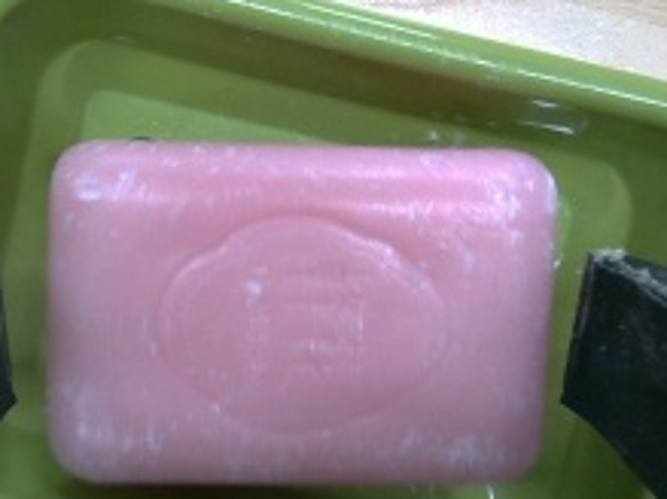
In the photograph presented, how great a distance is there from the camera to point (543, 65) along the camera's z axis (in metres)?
0.099

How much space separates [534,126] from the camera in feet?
0.394

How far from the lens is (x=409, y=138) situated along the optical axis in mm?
125

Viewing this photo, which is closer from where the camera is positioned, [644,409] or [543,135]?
[644,409]

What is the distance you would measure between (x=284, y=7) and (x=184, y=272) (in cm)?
3.8

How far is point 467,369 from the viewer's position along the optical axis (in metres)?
0.086

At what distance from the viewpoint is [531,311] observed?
0.285 ft

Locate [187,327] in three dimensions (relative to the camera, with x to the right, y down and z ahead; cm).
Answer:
(-1.8, 1.0, 8.2)

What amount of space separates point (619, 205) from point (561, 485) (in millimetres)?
53

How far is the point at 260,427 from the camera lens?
0.088 m

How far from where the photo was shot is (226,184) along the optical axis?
81mm

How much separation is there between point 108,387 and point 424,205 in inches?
1.83

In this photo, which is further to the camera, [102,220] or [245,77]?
[245,77]

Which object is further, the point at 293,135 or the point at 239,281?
the point at 293,135

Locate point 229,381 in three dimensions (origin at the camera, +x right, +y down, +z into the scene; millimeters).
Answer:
(-13, 17, 83)

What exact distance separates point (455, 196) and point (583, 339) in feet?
0.092

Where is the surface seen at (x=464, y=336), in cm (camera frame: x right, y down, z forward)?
(1.6, 1.1, 8.5)

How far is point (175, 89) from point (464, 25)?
0.059 m

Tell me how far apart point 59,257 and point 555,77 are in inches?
2.88

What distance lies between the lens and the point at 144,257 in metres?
0.080

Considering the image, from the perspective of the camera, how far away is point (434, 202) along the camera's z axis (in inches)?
3.35
